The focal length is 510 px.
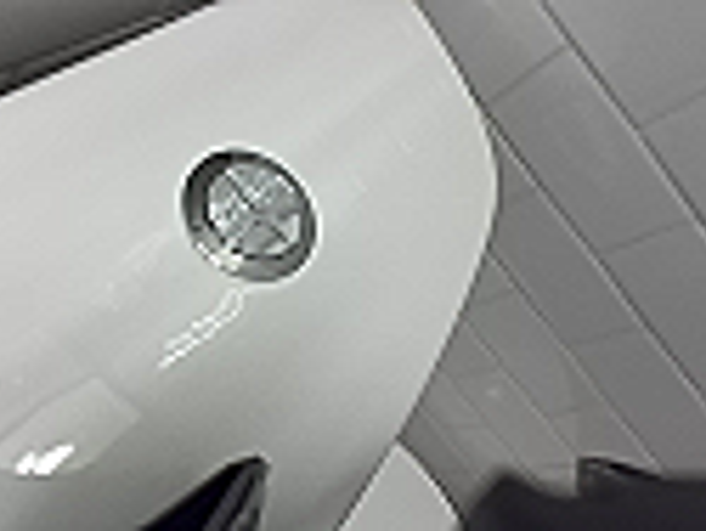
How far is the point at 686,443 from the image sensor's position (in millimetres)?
472

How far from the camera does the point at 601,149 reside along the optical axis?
367mm

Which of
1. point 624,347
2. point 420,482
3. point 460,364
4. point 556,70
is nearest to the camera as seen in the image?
point 556,70

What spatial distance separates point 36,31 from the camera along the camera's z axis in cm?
26.4

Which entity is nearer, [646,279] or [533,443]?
[646,279]

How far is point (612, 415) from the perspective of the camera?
497 mm

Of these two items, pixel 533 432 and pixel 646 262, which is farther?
pixel 533 432

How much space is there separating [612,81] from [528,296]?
198 mm

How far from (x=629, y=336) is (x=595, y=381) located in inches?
2.66

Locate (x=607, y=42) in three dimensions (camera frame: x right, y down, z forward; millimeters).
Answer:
(161, -141, 331)

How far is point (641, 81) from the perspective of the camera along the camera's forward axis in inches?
13.11

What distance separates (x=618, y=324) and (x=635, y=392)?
3.12 inches

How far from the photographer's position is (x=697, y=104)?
32.5cm

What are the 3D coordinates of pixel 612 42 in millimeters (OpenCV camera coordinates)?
(163, -141, 330)

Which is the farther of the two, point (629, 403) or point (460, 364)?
point (460, 364)

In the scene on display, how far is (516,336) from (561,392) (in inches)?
3.06

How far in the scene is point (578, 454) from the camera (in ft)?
1.820

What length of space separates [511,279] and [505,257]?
0.025m

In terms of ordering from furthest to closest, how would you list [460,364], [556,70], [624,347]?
[460,364] > [624,347] > [556,70]

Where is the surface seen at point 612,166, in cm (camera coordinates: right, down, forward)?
(18.4, -7.0, 36.9)

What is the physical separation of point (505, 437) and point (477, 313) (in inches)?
7.44

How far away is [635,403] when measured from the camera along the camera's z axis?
0.476 meters

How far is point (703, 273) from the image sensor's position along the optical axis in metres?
0.379
